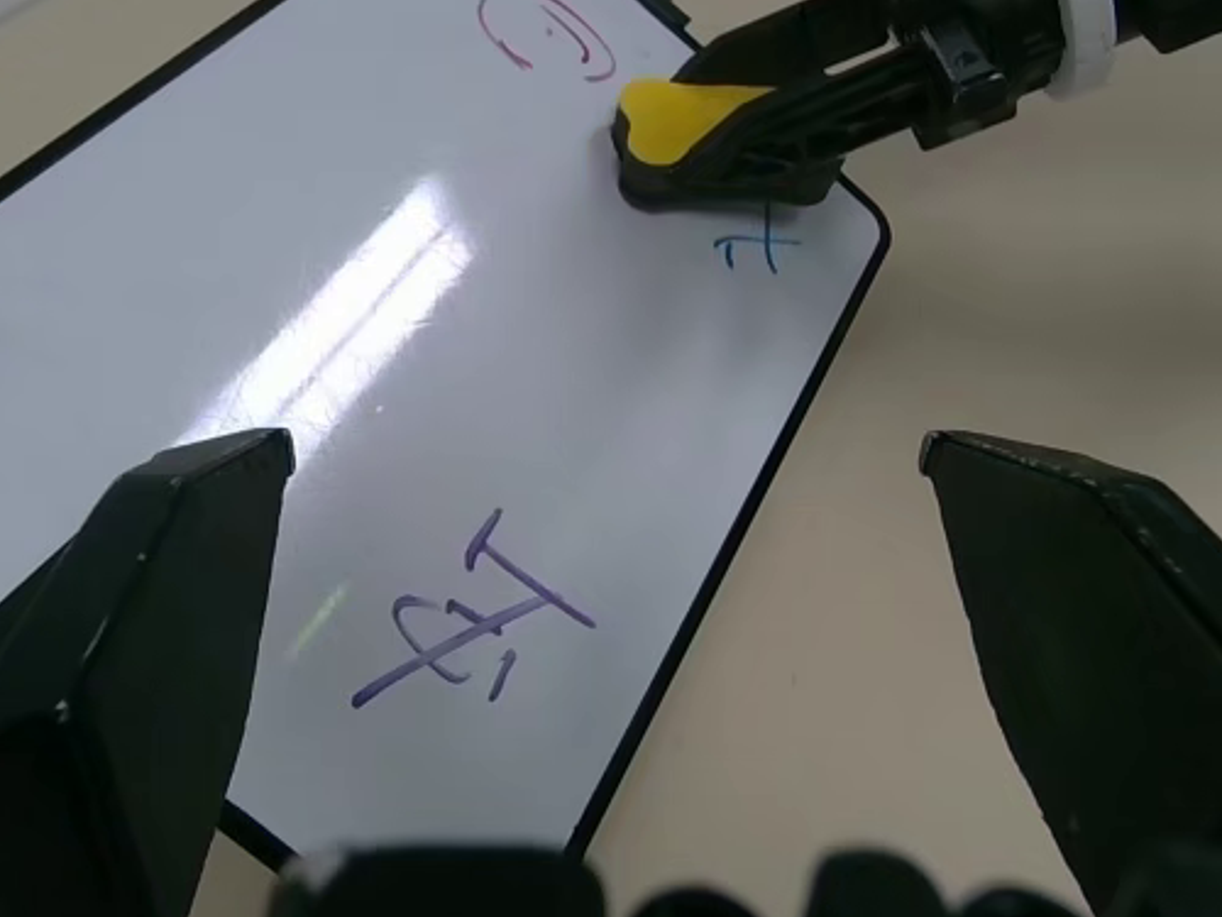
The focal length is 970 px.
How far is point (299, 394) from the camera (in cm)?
23.7
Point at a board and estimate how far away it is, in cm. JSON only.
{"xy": [350, 231], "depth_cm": 26.2}
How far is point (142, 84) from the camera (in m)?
0.256
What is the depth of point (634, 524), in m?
0.264
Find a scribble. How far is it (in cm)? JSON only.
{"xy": [480, 627], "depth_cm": 23.3}
